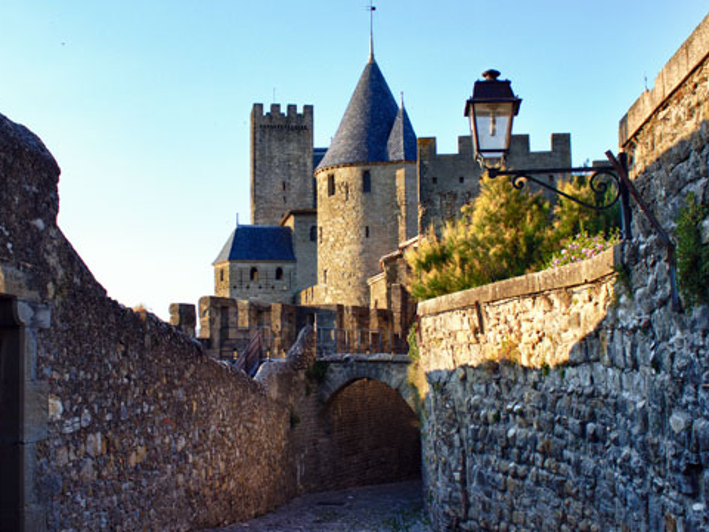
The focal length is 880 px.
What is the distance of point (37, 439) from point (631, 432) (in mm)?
4015

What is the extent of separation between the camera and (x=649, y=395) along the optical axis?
16.9 feet

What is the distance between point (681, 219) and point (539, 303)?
10.8 feet

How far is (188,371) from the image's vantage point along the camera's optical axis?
9.53m

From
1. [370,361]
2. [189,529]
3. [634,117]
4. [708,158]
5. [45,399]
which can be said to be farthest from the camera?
[370,361]

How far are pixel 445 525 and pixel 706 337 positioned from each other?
674 centimetres

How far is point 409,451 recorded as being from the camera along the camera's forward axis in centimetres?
2164

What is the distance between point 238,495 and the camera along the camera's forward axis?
1197 centimetres

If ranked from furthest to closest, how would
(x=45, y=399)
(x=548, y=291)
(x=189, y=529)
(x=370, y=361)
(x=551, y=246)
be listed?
(x=370, y=361) → (x=551, y=246) → (x=189, y=529) → (x=548, y=291) → (x=45, y=399)

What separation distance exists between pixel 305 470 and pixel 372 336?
4.51 m

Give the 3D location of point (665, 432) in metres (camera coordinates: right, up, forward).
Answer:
(1.70, -0.91, 4.85)

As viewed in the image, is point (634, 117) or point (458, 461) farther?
point (458, 461)

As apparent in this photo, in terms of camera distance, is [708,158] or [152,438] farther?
[152,438]

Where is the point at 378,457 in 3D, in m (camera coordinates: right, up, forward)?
(0.56, -4.45, 20.48)

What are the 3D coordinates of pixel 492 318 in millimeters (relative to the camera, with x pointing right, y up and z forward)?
(1390, -528, 8895)

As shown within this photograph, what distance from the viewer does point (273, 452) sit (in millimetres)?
14634

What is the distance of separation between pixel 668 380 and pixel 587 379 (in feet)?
6.00

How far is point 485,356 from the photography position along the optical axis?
9128 millimetres

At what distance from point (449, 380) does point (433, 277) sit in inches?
163

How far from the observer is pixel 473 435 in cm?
951

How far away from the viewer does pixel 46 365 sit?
6.30 meters

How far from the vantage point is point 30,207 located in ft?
20.2

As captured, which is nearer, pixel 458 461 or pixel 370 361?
pixel 458 461
